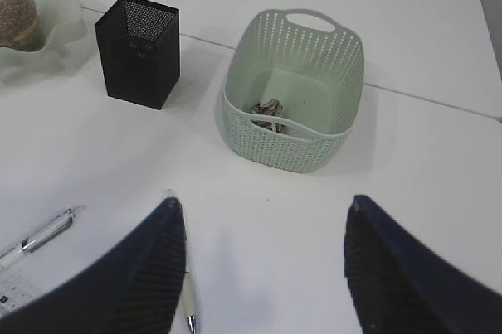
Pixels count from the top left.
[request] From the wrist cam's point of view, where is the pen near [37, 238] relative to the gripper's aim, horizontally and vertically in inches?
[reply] 8.2 inches left, then 7.3 inches down.
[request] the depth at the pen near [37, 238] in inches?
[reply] 15.1 inches.
